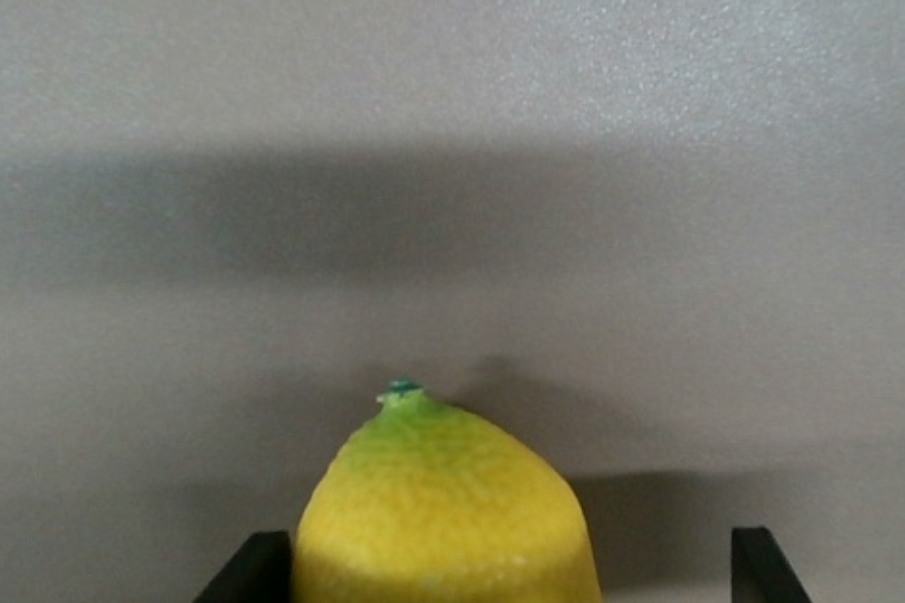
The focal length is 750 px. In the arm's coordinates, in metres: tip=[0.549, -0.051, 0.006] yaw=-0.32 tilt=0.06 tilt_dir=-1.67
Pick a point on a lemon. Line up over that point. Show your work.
Lemon: at (453, 576)
Spot straight below the gripper: (513, 540)
Gap right in the picture: about -0.008 m
Gap up in the picture: about 0.016 m, ignoring height (the point only appears below the landing spot because of the viewpoint)
Picture right, in the arm's axes = (cos(yaw), sin(yaw)) = (cos(-0.32), sin(-0.32)) = (0.949, -0.315)
Picture up, in the arm's axes = (-sin(yaw), cos(yaw)) = (0.315, 0.949)
Move = gap right * picture right + gap up * picture up = -0.008 * (0.949, -0.315) + 0.016 * (0.315, 0.949) = (-0.003, 0.018) m
Goal = tip + move = (0.549, -0.051) + (-0.003, 0.018) = (0.546, -0.033) m
Distance to move = sqrt((-0.003)^2 + 0.018^2) = 0.018 m
Lined up before moving (within 0.02 m)? 0.018 < 0.02, so yes
